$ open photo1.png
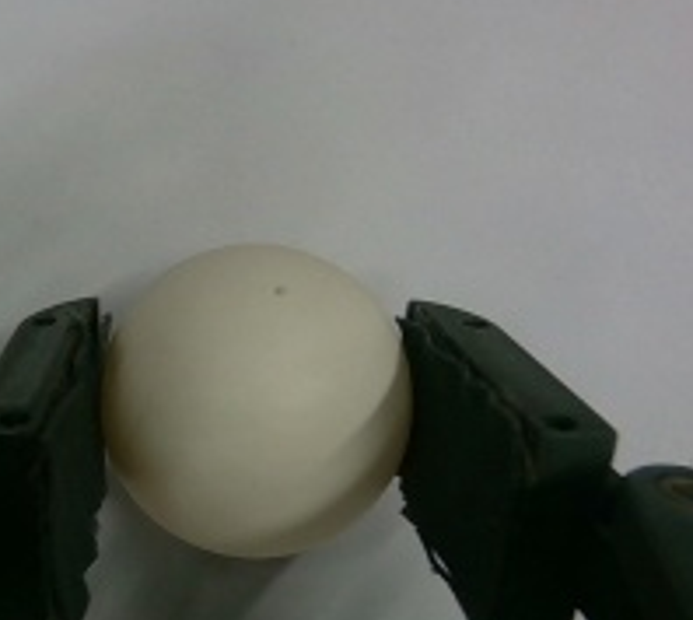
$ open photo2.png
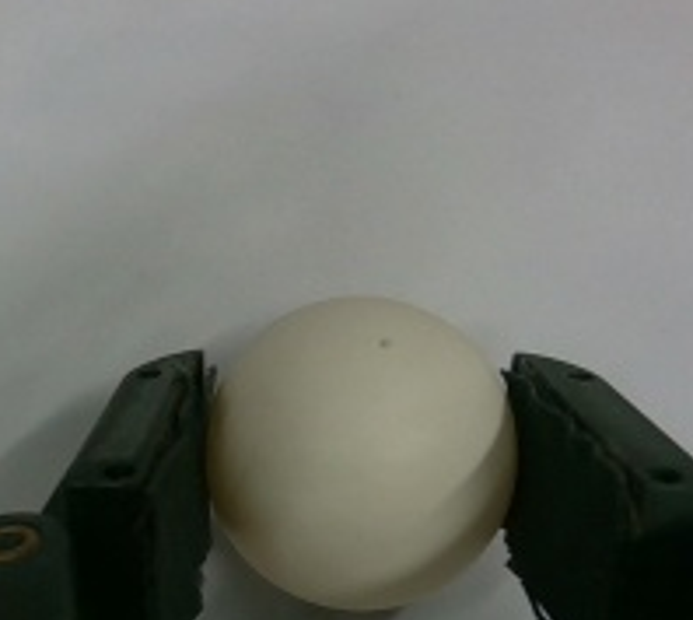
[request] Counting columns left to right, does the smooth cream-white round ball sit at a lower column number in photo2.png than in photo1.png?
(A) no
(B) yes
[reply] (A) no
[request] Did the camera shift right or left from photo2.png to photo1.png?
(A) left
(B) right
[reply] (B) right
